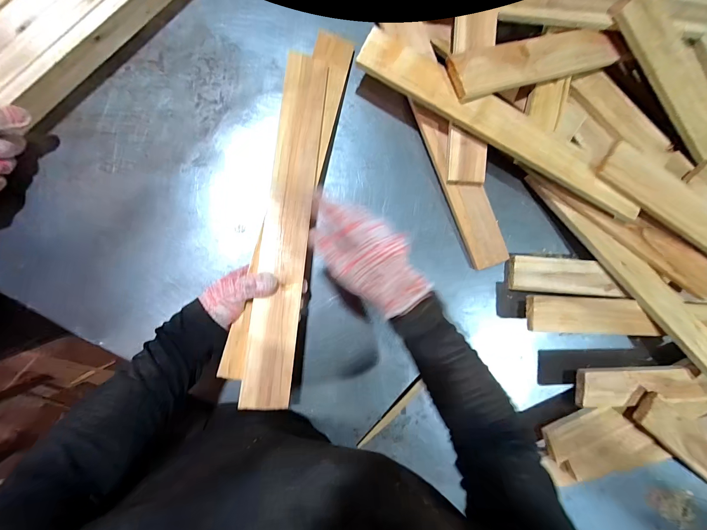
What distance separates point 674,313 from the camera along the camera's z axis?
20.69 inches

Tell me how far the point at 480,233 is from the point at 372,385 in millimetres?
313

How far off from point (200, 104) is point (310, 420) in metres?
0.518

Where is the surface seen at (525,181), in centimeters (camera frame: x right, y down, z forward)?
(30.8, -15.0, 54.8)

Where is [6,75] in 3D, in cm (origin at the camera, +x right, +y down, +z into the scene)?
(-42.5, -23.3, 37.6)

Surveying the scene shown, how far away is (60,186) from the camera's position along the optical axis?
0.428 meters

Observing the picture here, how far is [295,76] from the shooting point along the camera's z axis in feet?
1.432

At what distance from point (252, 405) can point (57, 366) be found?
125.4 centimetres

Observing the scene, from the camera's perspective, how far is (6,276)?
41.1 centimetres

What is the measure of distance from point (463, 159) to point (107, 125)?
0.534 meters

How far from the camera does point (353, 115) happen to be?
0.499m

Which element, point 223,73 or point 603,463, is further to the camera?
point 603,463

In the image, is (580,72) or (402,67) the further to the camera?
(580,72)

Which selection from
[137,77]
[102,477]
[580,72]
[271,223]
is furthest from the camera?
[580,72]

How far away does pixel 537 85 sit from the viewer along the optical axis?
502 mm

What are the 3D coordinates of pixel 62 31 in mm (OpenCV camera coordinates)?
(-363, -292, 382)

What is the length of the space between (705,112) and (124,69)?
0.913m

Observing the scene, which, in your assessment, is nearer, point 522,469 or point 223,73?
point 522,469

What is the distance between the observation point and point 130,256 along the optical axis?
448 millimetres

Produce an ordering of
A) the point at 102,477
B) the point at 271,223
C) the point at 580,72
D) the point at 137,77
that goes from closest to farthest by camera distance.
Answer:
the point at 102,477 < the point at 271,223 < the point at 137,77 < the point at 580,72

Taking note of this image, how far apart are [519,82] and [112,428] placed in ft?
2.188

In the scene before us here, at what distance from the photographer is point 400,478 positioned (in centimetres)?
20.8

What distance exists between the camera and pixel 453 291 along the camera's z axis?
54.1cm
